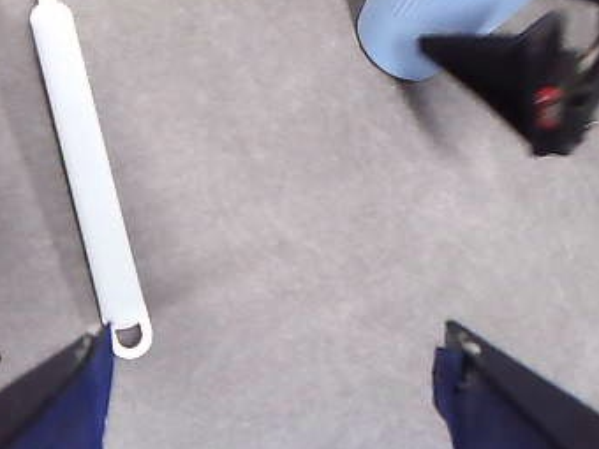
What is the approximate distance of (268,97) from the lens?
420mm

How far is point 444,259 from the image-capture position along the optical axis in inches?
16.66

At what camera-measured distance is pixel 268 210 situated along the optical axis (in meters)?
0.395

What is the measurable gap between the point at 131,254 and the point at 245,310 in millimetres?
60

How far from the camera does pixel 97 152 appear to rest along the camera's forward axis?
0.354m

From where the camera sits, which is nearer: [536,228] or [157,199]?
[157,199]

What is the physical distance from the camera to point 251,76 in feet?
1.381

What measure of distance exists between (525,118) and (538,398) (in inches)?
11.98

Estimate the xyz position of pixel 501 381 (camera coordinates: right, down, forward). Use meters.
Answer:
(0.023, 0.018, 0.093)

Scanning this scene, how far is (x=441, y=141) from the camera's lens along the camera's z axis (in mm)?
451

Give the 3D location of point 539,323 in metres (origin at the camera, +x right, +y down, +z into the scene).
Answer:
(0.127, 0.052, 0.431)

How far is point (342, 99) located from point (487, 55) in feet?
0.290

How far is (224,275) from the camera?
1.229 feet

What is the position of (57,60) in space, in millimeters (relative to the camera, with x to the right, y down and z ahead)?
(-110, -74, 358)

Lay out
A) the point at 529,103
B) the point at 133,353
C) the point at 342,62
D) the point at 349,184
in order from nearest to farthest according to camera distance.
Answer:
the point at 133,353, the point at 529,103, the point at 349,184, the point at 342,62

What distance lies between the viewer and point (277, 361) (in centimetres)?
36.9

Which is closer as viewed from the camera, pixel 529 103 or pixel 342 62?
pixel 529 103

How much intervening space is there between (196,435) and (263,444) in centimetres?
3.0

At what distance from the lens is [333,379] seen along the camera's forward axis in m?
0.377

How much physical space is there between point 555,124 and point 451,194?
0.084m

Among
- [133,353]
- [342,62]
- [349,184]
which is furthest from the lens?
[342,62]

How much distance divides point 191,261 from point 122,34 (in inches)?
4.93

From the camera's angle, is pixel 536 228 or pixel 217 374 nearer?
pixel 217 374
